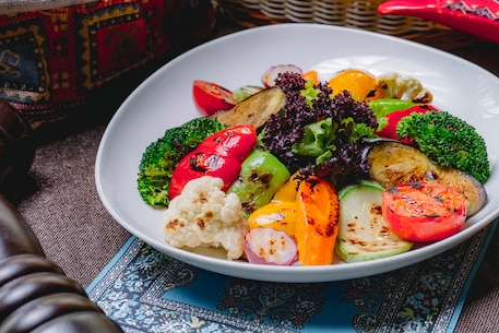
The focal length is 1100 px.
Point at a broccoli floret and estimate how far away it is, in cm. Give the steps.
Position in the image: (448, 142)
Endpoints: (404, 117), (489, 167)
Span in pixels = √((489 − 404)² + (167 − 117)²) = 99 px
Real span ≈ 6.1 cm
Depth = focal length × real span ÷ span in pixels = 1100 × 6.1 ÷ 99 = 67.8 cm
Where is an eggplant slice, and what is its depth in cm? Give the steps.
Position in the image: (419, 169)
Endpoints: (366, 151), (486, 195)
Span in pixels = √((486 − 366)² + (195 − 151)²) = 128 px
Real span ≈ 7.7 cm
Depth = focal length × real span ÷ span in pixels = 1100 × 7.7 ÷ 128 = 66.2 cm
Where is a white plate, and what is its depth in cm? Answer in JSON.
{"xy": [321, 57], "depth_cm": 80.3}
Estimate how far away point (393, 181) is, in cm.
66.3
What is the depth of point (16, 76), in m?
0.737
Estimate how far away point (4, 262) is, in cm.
53.9
